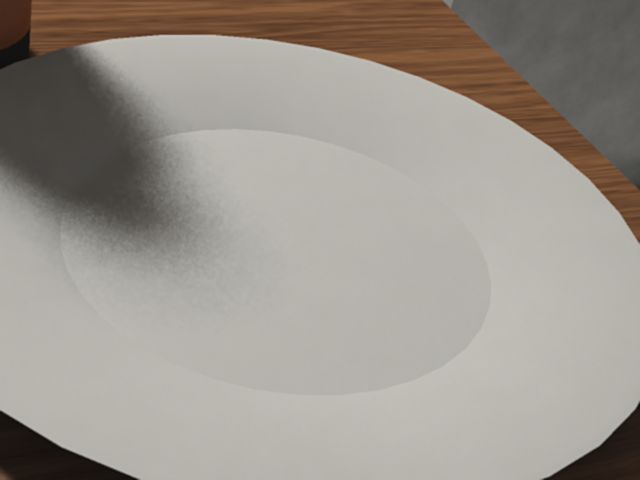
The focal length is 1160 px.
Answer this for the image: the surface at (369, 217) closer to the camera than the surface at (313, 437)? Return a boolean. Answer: False
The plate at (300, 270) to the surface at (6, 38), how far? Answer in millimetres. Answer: 140
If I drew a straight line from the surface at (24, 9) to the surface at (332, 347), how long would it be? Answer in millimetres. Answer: 175
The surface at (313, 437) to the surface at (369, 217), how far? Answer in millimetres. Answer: 112
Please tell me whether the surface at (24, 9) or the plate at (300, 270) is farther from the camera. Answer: surface at (24, 9)
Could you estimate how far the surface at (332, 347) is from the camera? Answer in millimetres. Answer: 323
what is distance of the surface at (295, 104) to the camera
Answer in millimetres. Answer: 421
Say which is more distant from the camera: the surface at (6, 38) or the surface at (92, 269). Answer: surface at (6, 38)
